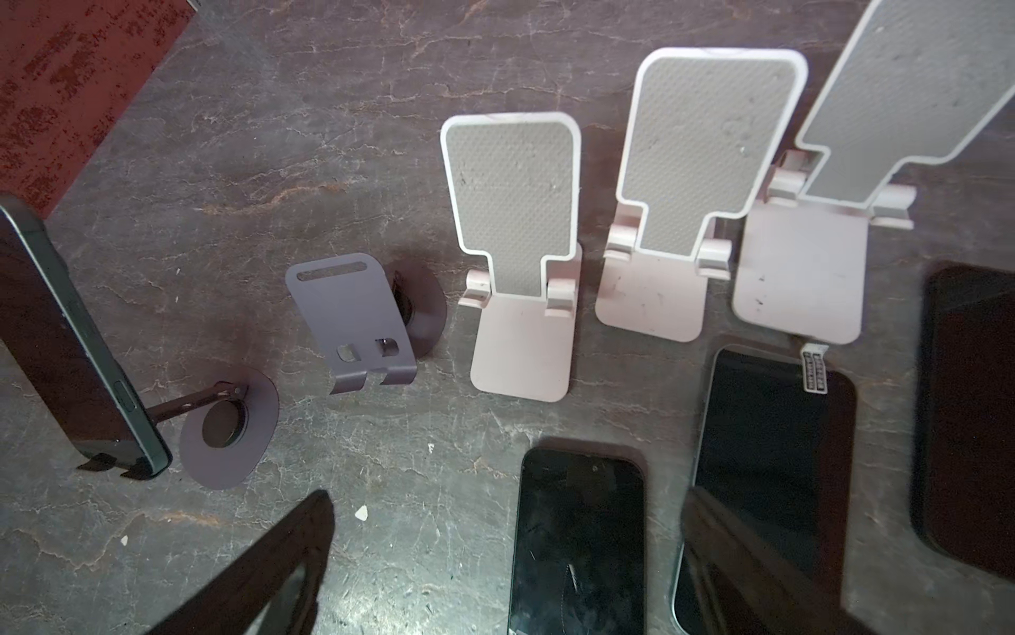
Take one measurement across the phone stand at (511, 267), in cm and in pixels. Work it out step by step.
True size ≈ 15.6 cm
Endpoints: (510, 113), (513, 395)
Size in pixels = sqrt((513 - 510)^2 + (395 - 113)^2) = 282 px
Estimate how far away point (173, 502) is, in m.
0.265
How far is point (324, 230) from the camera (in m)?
0.321
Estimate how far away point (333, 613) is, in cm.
22.0
